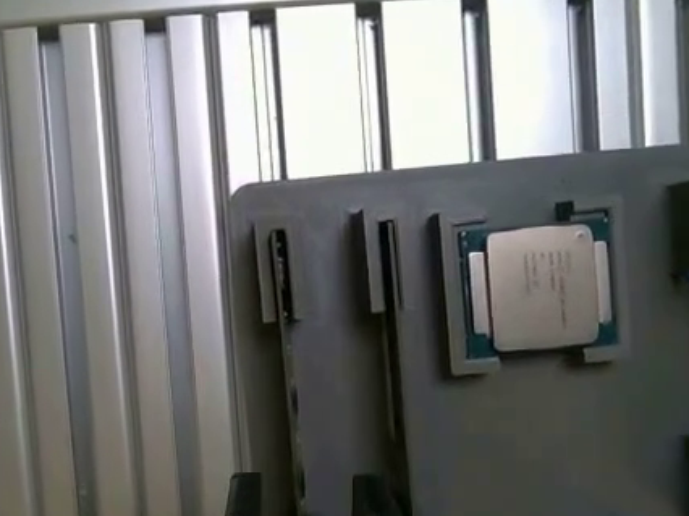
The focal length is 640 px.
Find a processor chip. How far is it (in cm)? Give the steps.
Location: (542, 280)
Edge pixels: (538, 227), (547, 348)
Span in the image = sqrt((547 - 538)^2 + (348 - 227)^2) = 121 px
Real span ≈ 4.2 cm
Depth = focal length * real span / span in the image = 640 * 4.2 / 121 = 22.2 cm
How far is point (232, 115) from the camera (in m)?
0.24
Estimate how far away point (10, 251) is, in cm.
24.2
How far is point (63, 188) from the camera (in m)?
0.24
